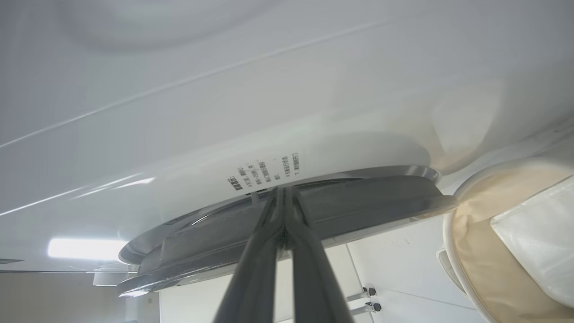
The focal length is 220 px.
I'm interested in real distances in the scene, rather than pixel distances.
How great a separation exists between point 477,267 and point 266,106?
47.6 cm

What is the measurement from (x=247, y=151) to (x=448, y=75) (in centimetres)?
11.7

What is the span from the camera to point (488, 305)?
335mm

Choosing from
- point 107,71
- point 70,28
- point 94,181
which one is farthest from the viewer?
point 70,28

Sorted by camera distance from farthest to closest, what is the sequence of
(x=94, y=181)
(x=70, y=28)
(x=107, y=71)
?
(x=70, y=28) > (x=107, y=71) > (x=94, y=181)

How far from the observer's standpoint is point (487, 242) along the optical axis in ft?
1.240

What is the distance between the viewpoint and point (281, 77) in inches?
4.92

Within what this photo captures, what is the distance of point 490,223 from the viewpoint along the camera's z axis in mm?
381

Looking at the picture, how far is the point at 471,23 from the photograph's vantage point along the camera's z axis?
131 millimetres

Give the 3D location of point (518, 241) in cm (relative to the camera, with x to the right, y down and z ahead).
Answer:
(38.6, 13.2, 34.7)

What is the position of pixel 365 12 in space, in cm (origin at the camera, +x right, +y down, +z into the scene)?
(5.2, -9.6, 14.1)

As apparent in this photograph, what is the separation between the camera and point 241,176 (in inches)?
5.39

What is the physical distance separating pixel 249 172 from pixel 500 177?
0.365 m

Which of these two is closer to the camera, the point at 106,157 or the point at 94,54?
the point at 106,157

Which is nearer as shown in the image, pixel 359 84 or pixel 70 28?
pixel 359 84

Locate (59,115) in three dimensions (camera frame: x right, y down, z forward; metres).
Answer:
(-0.135, -0.027, 0.127)

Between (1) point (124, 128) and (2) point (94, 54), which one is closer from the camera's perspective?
(1) point (124, 128)

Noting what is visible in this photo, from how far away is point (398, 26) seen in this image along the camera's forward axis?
134 millimetres

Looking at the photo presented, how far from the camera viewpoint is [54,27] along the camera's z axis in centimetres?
16.9

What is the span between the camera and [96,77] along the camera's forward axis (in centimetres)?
13.7

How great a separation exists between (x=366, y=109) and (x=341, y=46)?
44 mm

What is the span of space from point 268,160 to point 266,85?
4.3 cm

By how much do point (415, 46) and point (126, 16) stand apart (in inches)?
8.01
